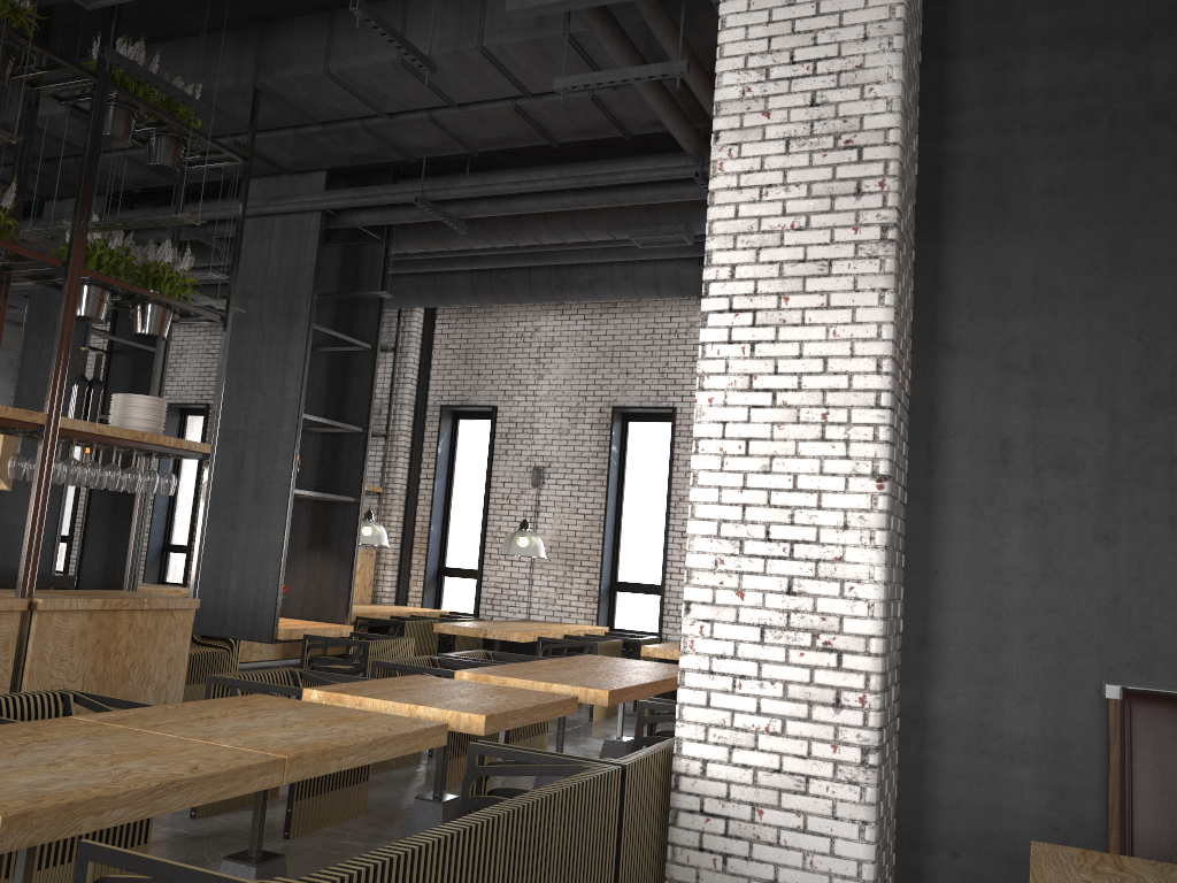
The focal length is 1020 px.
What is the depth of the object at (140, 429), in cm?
649.5
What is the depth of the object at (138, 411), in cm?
651.0
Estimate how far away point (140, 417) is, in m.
6.485
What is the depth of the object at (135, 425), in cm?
649.8
